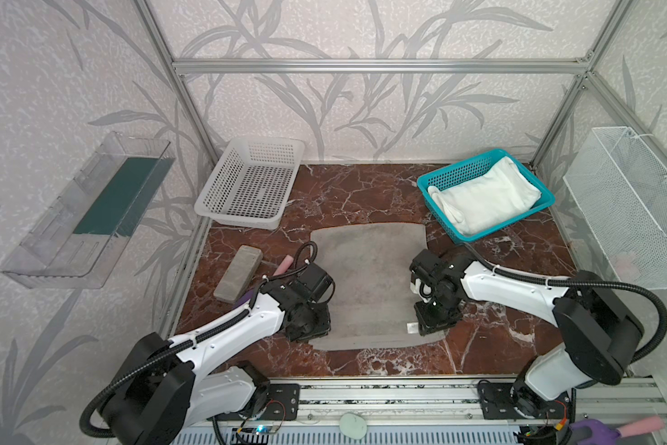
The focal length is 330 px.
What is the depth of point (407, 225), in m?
1.046
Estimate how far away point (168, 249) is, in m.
0.989
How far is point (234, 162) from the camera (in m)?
1.174
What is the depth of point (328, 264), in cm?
97.9
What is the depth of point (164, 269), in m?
0.976
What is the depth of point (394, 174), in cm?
122.1
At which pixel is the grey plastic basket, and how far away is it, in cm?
(254, 177), 120.4 cm
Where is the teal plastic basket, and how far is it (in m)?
(464, 170), 1.129 m
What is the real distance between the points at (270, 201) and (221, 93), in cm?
37.6
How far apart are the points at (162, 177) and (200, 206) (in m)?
0.262
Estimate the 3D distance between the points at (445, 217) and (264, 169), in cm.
67.4
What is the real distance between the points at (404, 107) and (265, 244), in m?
0.630
